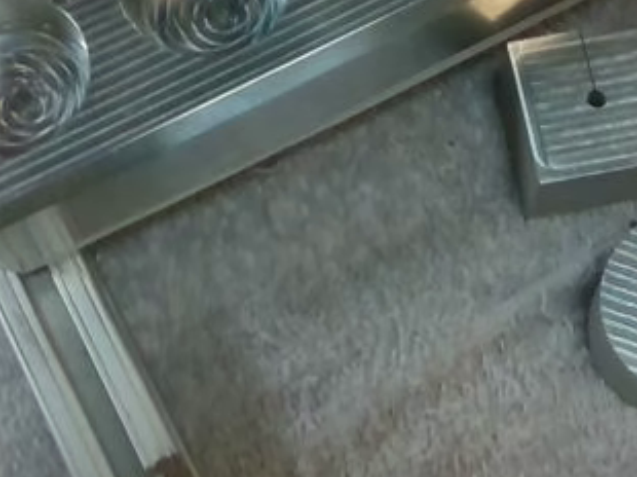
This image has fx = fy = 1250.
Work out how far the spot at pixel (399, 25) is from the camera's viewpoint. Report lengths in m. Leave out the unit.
0.297
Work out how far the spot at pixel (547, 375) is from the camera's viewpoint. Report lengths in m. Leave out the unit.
0.321
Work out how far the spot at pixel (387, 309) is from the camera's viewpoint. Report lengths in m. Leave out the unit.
0.330
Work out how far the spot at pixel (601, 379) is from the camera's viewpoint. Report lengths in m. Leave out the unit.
0.320
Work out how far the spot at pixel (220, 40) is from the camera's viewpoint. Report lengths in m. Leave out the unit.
0.297
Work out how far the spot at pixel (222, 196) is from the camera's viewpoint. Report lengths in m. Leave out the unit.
0.344
